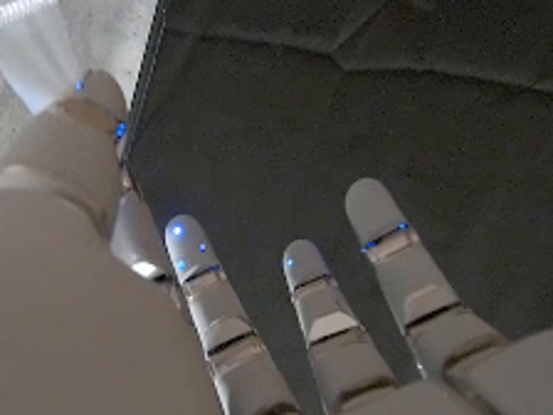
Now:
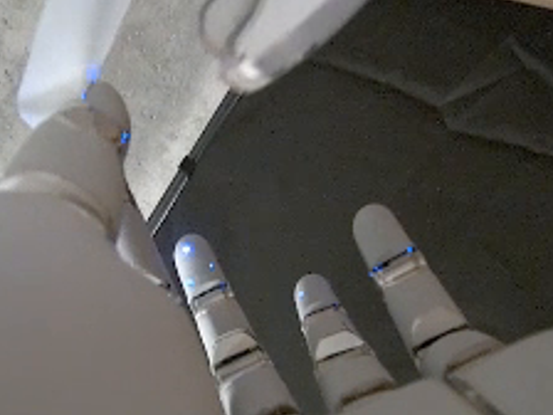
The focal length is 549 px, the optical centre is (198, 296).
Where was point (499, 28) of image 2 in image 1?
out of view
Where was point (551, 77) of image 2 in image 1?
out of view
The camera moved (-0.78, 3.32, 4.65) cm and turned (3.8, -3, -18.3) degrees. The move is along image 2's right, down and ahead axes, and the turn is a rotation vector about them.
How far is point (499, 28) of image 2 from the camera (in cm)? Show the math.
Match in image 1: out of view, so can't triangulate
Depth ≈ 55.5 cm
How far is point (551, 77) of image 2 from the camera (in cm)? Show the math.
Match in image 1: out of view, so can't triangulate
Depth ≈ 49.7 cm
